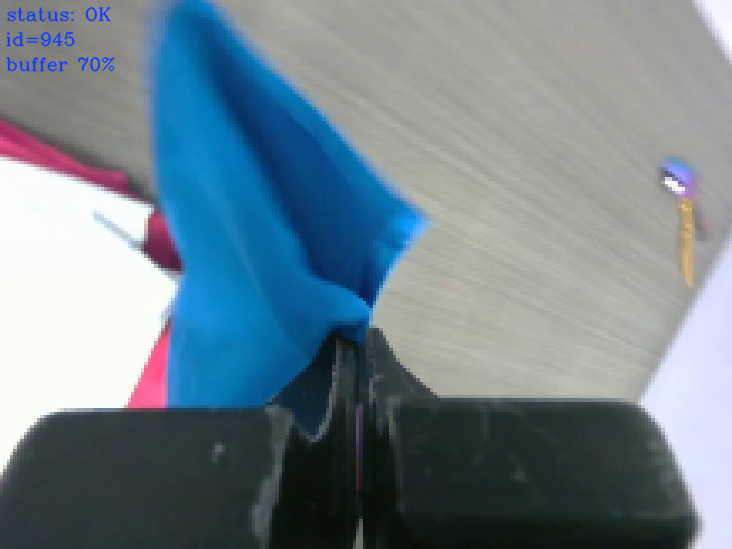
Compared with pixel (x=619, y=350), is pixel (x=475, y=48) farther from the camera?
No
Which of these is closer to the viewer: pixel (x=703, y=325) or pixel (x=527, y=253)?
Should be pixel (x=527, y=253).
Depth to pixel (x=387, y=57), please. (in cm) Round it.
Its depth is about 38 cm.
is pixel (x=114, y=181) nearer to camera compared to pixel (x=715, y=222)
Yes
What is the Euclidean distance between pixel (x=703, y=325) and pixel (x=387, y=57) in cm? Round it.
Roughly 75 cm.
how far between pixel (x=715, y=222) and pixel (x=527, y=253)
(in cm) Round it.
About 42 cm.
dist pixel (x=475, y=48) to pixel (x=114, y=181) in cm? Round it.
roughly 33 cm
